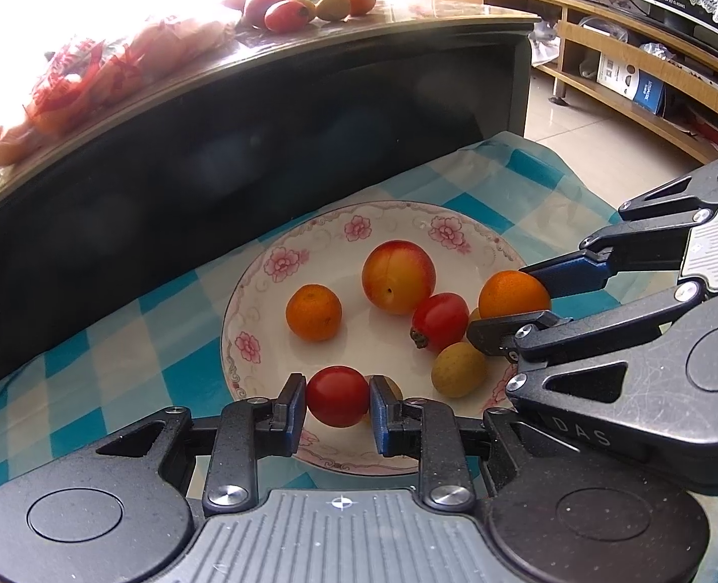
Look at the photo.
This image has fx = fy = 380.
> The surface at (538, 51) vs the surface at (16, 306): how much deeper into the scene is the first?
About 0.741 m
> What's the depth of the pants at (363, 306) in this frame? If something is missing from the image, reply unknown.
unknown
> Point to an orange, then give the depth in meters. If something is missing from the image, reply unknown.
(515, 292), 0.151 m
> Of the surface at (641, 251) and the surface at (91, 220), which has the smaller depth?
The surface at (641, 251)
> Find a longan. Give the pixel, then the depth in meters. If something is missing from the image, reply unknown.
(458, 369), 0.171 m
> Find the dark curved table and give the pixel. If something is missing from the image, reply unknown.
(191, 157)
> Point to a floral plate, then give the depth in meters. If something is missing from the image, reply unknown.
(261, 304), 0.221 m
